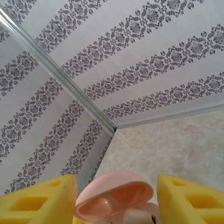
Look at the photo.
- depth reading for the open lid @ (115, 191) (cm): 9.9
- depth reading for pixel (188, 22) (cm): 45.6
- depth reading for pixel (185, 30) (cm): 47.2
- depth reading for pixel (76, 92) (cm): 81.8
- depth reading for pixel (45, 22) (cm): 63.4
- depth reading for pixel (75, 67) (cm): 73.7
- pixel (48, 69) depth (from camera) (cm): 76.1
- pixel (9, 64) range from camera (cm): 66.3
